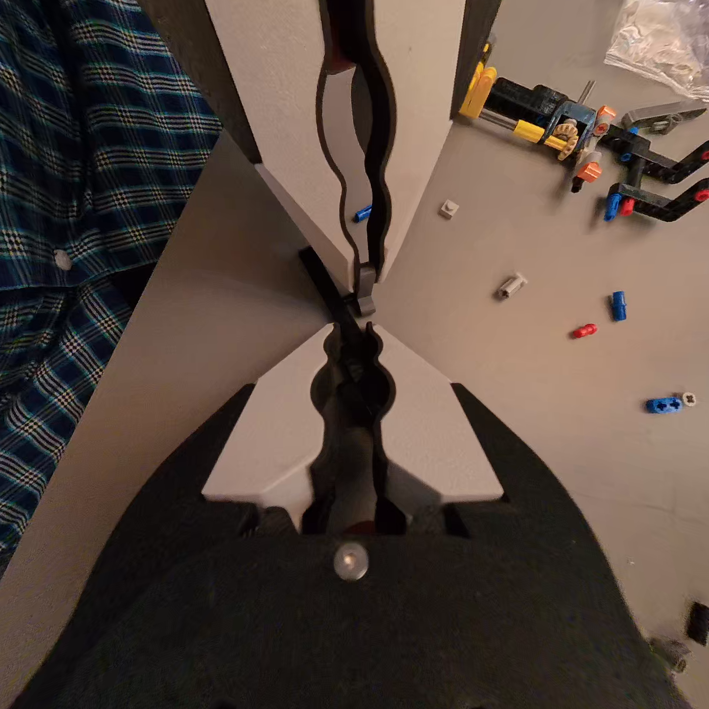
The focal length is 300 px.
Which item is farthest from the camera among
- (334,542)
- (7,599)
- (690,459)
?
(690,459)

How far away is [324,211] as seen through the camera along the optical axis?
0.331ft

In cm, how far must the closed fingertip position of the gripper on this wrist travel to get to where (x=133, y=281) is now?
14.2

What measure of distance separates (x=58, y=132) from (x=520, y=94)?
0.822 feet

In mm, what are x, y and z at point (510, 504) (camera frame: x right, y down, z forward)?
(32, 31, 62)

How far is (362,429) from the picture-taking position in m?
0.146

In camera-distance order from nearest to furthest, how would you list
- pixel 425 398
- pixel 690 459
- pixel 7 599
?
pixel 425 398
pixel 7 599
pixel 690 459

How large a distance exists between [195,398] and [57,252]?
9.7cm

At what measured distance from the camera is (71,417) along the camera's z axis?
0.554 ft

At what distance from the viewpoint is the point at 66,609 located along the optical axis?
0.406 ft

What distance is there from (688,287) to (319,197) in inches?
8.58

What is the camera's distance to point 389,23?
0.074 metres

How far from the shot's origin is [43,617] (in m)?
0.123

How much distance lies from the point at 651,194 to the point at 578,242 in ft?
0.153

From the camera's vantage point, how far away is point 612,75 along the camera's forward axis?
0.660ft

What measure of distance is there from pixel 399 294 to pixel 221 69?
0.112 metres

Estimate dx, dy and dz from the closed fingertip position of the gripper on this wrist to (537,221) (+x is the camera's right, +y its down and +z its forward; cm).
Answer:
(10.7, -6.3, 2.3)

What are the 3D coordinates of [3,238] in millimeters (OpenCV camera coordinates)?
(-123, -41, 104)

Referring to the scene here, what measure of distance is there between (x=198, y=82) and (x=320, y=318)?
0.099 meters

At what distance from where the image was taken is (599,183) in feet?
0.600

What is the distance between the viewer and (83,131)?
16.1cm

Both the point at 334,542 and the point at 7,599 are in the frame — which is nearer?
the point at 334,542

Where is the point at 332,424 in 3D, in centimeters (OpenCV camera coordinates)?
(-1.1, 3.4, 14.6)

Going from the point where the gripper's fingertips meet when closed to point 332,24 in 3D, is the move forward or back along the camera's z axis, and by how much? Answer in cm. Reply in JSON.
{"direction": "back", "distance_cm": 5.8}

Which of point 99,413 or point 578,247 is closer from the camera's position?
point 99,413

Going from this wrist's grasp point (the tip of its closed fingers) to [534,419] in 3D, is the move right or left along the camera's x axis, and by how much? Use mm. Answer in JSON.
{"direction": "right", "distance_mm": 91}

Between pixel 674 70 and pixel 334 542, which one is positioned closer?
pixel 334 542
